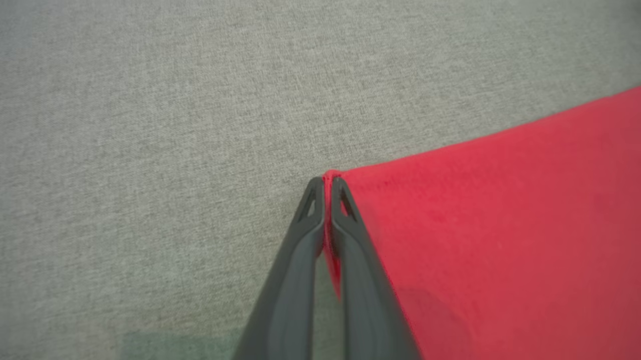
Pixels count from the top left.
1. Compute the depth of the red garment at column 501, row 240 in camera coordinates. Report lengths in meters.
Its depth is about 0.114 meters.
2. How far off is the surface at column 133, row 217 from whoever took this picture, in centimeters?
It's 11.0 centimeters away.
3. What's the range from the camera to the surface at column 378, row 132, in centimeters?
Looks like 12.7 centimeters.
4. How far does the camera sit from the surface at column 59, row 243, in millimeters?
It's roughly 106 millimeters from the lens.
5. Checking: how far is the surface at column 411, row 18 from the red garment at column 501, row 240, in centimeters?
I get 13.9 centimeters.
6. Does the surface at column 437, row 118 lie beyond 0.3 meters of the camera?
no
